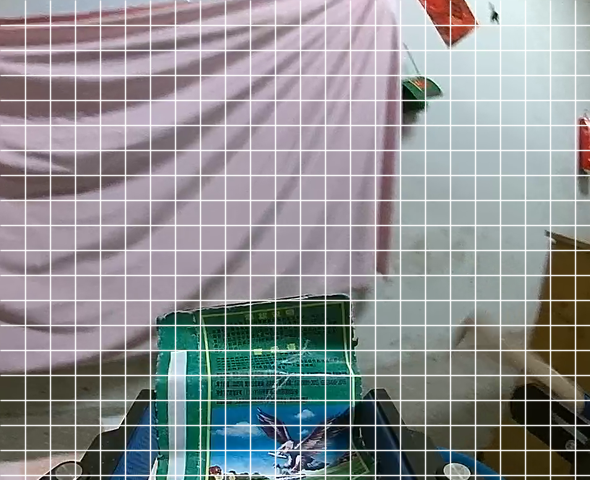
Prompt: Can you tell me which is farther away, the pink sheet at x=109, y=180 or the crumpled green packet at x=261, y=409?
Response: The pink sheet is farther.

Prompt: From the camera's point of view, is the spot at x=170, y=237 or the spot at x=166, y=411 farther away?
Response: The spot at x=170, y=237 sits farther back.

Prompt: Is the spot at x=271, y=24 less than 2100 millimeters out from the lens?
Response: yes

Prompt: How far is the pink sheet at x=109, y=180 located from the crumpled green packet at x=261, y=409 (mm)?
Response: Best guess: 898 millimeters.

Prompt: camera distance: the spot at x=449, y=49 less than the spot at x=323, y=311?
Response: no

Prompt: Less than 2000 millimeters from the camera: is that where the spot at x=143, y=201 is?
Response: yes

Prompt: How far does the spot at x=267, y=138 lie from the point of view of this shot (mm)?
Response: It's 1017 millimeters away.

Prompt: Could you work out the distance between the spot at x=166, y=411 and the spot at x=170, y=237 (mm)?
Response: Roughly 889 millimeters.

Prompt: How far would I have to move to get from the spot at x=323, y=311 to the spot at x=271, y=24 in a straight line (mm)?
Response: Just about 1061 millimeters.

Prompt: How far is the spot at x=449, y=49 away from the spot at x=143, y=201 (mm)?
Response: roughly 1285 millimeters

